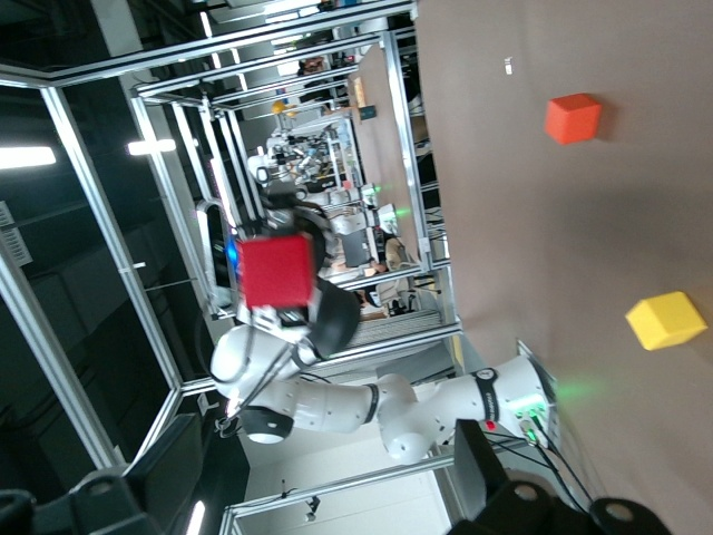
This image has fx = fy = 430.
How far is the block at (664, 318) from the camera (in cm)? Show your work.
Physical span ~ 6.3 cm
Edge pixels: (652, 298), (679, 343)
Apparent span = sqrt((679 - 652)**2 + (343 - 298)**2) = 52 px
Distance = focal length * physical span / apparent span = 430 * 6.3 / 52 = 52.1 cm
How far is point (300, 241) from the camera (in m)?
0.407
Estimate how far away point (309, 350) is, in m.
0.613
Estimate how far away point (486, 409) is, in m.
1.002
